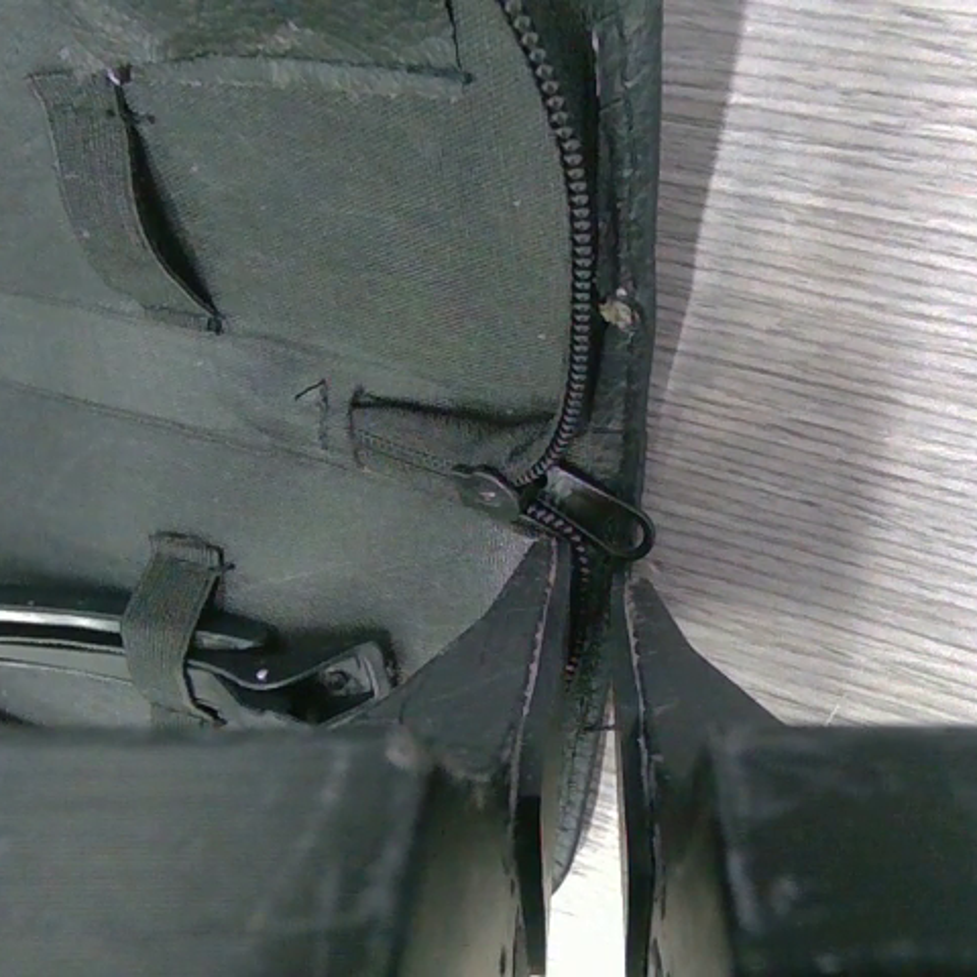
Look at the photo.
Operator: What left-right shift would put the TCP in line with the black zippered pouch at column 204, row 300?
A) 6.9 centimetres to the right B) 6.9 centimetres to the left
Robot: B
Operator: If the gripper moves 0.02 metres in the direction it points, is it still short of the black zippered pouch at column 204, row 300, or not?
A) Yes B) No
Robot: A
